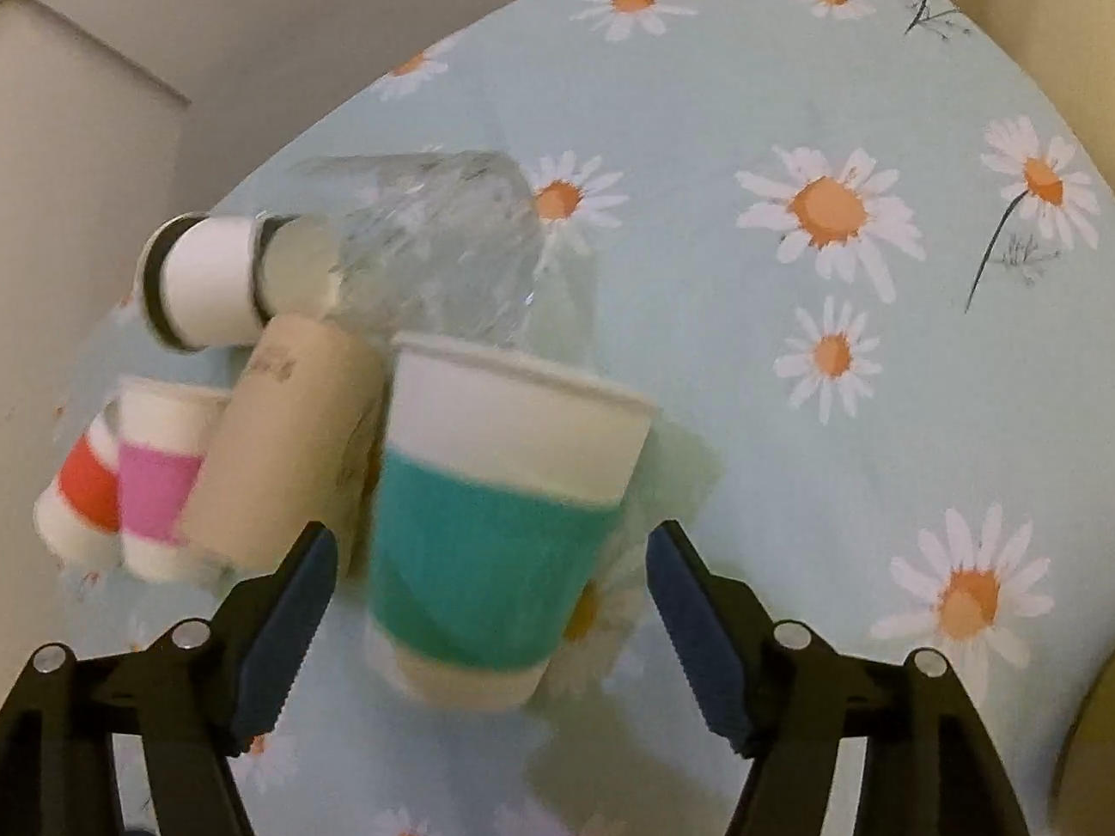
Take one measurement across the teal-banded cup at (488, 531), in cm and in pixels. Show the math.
Actual size ≈ 5.6 cm
Edges: (375, 507), (597, 555)
Size in the image = √((597 - 375)² + (555 - 507)²) = 227 px
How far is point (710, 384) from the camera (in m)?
0.154
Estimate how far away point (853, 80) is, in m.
0.144
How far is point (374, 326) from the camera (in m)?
0.171
